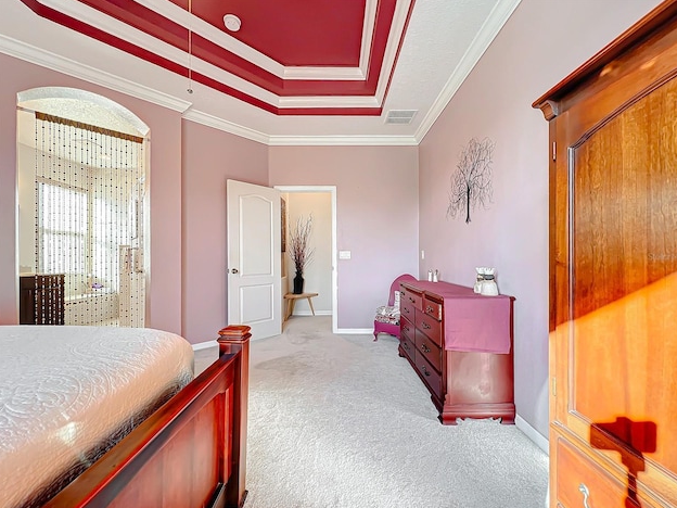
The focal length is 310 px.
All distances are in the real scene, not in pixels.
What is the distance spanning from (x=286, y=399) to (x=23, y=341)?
5.60 feet

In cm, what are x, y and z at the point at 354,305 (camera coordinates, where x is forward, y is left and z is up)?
(455, -24, -76)

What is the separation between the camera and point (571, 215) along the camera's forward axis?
0.87 meters

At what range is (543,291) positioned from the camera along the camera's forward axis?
5.80 feet

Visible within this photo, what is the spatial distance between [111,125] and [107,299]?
2377mm

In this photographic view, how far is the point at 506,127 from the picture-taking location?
2134 mm

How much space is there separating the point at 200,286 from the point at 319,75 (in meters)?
2.86

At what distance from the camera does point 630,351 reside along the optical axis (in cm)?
69

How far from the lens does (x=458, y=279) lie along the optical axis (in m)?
2.99

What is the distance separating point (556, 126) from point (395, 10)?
2.01 meters

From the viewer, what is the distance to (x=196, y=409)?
3.25 ft

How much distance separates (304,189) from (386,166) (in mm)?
1265

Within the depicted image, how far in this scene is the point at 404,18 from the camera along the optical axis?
7.49 feet

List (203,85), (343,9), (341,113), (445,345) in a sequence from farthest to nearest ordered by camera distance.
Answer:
1. (341,113)
2. (203,85)
3. (343,9)
4. (445,345)

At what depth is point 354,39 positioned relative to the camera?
9.51 ft

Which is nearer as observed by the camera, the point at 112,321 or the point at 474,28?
the point at 474,28

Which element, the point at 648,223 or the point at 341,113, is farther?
the point at 341,113

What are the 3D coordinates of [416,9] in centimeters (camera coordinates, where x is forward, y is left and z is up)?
(209, -52, 165)

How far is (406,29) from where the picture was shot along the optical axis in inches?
91.0

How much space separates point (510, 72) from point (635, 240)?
1.90 m

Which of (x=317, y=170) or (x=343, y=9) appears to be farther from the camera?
(x=317, y=170)

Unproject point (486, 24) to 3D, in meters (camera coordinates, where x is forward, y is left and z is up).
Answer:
(2.22, -1.07, 1.65)

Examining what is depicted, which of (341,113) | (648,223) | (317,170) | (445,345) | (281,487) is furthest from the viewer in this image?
(317,170)
